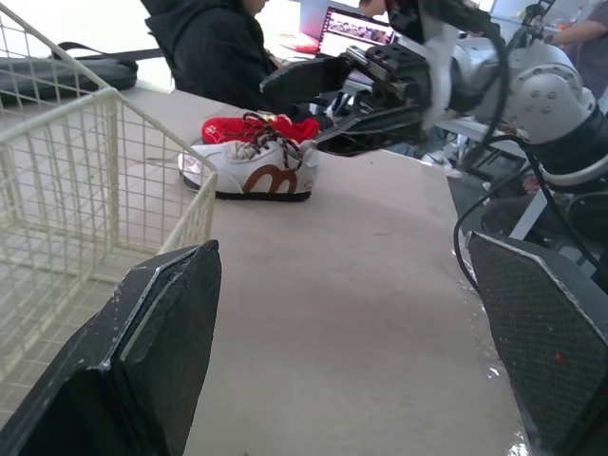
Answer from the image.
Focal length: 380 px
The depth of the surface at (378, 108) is 0.263 m.
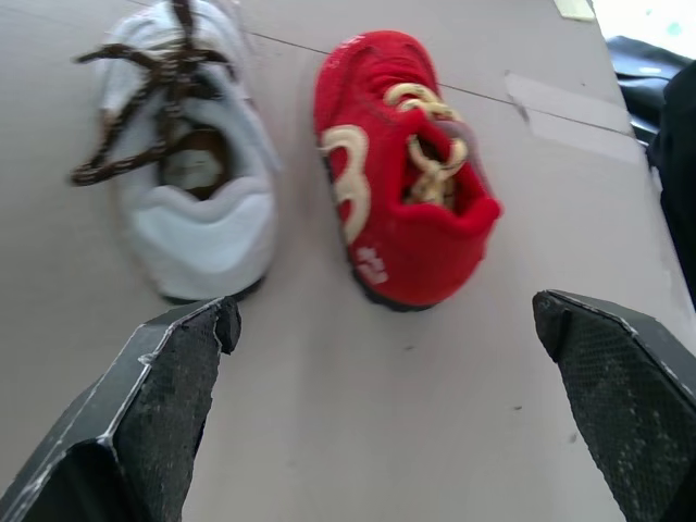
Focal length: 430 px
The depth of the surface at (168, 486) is 0.067 m.
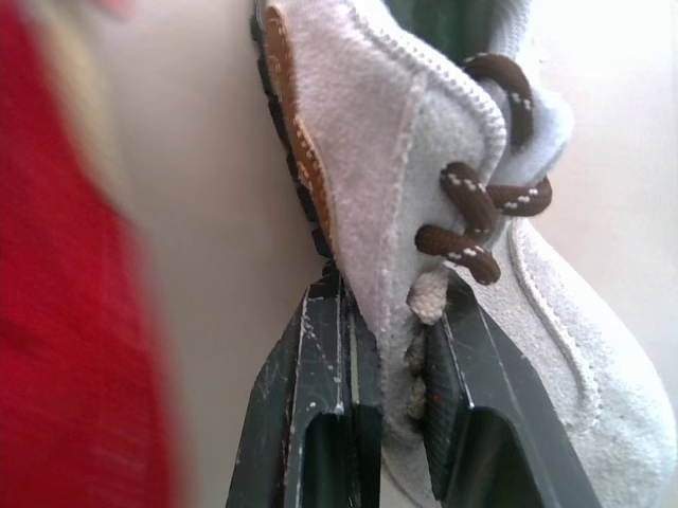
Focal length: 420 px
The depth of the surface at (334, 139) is 0.070 m.
